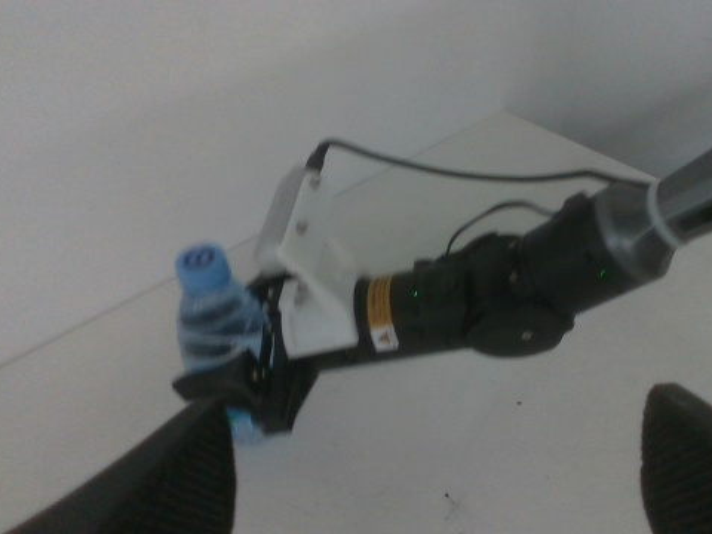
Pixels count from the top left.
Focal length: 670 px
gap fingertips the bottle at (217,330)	33 cm
